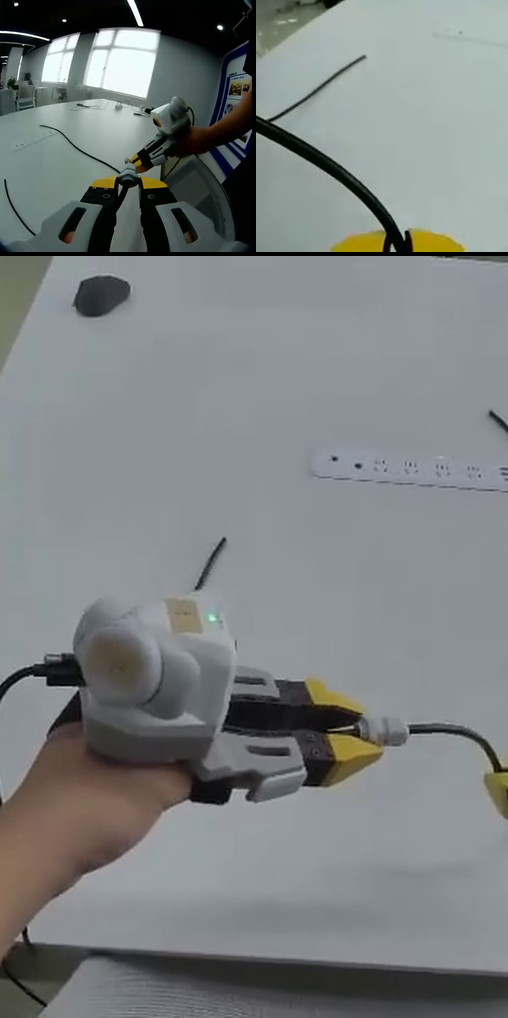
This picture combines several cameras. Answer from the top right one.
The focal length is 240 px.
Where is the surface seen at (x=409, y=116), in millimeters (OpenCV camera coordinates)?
(40, -14, 336)

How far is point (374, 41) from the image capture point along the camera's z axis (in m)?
0.53

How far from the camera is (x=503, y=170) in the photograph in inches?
9.76

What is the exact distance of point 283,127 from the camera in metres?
0.37

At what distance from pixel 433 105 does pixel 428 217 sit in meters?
0.17

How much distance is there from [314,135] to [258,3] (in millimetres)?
5258

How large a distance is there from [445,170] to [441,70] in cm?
20.7

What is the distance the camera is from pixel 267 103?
0.42m

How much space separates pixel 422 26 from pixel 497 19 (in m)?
0.21

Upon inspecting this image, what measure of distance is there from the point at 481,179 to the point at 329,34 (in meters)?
0.54

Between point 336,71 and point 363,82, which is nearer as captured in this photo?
point 363,82

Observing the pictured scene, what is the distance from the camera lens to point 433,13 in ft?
1.98

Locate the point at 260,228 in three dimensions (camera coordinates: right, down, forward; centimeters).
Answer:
(-15.1, 12.8, 24.5)

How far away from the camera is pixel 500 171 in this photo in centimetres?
24.8

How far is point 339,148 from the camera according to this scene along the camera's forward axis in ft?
1.04

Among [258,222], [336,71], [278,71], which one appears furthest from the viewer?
[278,71]

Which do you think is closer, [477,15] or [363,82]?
[363,82]

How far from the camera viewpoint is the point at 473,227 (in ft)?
0.69

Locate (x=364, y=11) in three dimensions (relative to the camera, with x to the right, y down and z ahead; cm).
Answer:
(-6.0, -37.2, 70.2)

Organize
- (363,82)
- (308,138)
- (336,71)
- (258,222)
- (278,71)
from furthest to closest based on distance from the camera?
(278,71) → (336,71) → (363,82) → (308,138) → (258,222)

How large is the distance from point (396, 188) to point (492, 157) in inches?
4.85

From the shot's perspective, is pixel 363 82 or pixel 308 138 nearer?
pixel 308 138

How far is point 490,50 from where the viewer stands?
1.409 feet
